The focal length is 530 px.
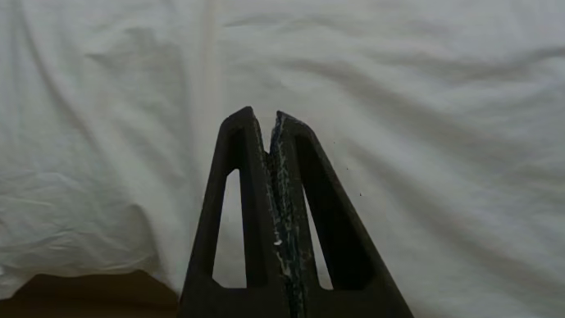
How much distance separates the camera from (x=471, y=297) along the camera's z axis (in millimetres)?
549

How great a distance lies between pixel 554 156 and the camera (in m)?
0.49

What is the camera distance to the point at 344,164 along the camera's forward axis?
493 millimetres

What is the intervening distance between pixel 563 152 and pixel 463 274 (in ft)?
0.48

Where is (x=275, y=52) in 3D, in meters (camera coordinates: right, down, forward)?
(-0.008, -0.099, 0.493)

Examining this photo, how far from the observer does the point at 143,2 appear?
48.8 cm

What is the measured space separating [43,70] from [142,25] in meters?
0.10

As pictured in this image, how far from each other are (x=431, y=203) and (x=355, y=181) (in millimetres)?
75

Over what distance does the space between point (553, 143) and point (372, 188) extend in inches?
6.33

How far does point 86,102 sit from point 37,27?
0.09 m

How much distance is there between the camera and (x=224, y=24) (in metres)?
0.50

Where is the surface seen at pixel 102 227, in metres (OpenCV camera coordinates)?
(-0.182, 0.069, 0.520)

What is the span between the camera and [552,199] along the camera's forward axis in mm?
508

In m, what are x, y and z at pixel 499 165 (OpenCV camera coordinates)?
(0.194, 0.006, 0.500)

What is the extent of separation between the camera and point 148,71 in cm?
49.1

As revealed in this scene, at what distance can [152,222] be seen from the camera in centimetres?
51.8

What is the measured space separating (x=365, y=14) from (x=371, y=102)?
3.20 inches

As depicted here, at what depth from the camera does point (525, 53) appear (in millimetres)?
472
